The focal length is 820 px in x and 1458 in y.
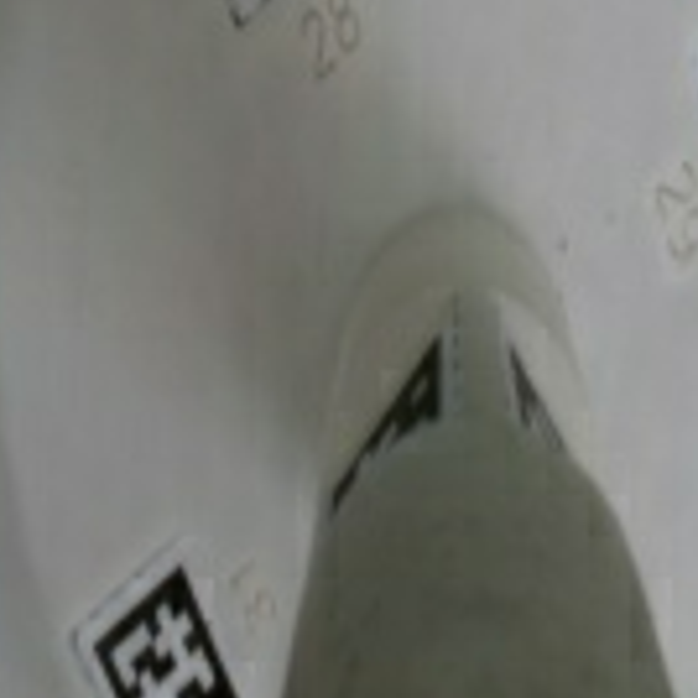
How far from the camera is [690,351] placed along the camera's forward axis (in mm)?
137

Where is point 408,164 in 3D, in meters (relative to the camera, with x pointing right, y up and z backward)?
(0.010, 0.017, -0.136)

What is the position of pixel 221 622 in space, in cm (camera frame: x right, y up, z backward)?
(-2.4, -2.9, -15.5)

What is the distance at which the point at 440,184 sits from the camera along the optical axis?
136mm

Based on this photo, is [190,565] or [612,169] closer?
[612,169]

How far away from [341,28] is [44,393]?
0.063 m

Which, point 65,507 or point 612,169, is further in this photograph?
point 65,507

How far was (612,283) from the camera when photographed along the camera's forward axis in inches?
5.36

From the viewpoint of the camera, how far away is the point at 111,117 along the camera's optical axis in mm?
140

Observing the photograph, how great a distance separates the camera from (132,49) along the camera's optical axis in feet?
0.450

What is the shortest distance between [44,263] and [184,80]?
1.20 inches

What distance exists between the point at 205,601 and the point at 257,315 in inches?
1.32

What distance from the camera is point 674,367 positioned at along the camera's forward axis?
138 millimetres

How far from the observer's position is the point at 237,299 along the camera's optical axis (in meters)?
0.143

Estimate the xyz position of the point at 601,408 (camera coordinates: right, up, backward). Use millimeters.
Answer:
(44, -6, -140)

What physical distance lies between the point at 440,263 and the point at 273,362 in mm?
35

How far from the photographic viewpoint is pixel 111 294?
14.5 centimetres

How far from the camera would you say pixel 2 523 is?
0.154m

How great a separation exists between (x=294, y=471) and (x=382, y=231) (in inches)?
1.17

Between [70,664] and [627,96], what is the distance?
11.5cm
